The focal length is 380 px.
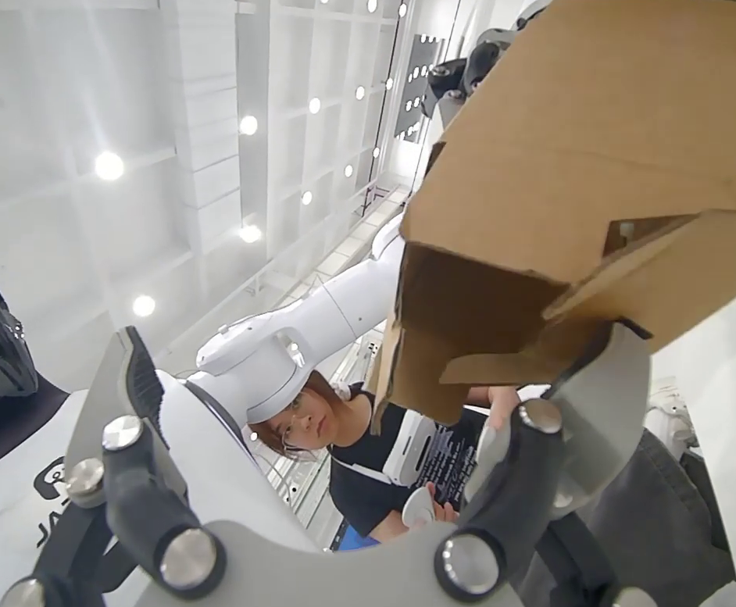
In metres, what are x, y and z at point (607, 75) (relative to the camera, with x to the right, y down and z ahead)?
(0.063, -0.060, 0.099)

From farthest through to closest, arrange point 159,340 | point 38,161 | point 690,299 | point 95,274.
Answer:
point 159,340 → point 95,274 → point 38,161 → point 690,299

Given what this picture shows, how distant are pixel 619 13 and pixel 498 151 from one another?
8.4 cm

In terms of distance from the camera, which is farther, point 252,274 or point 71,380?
point 252,274

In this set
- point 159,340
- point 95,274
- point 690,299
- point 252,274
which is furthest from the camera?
point 252,274

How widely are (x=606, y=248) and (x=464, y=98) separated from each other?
122mm

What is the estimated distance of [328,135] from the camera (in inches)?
238.34

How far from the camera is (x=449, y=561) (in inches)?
2.25

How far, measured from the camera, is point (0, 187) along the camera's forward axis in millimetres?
2824

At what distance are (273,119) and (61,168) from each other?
2.61 m

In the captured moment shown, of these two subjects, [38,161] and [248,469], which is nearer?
[248,469]

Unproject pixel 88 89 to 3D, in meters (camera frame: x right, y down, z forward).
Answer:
(-2.579, -1.972, 3.143)

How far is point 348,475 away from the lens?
81.0cm

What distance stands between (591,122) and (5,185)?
4316 millimetres

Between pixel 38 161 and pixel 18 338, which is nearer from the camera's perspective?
pixel 18 338

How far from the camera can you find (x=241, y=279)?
5510 millimetres

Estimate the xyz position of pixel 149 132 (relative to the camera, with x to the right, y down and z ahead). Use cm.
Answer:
(-233.9, -180.8, 373.6)

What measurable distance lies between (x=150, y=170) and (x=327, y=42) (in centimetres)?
319.6

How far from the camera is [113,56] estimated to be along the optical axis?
10.560 ft

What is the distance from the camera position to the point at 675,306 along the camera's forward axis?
0.09m

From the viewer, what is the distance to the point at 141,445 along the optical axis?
0.237 feet

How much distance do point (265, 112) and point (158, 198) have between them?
170.8 centimetres

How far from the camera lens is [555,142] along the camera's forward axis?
8.6 cm
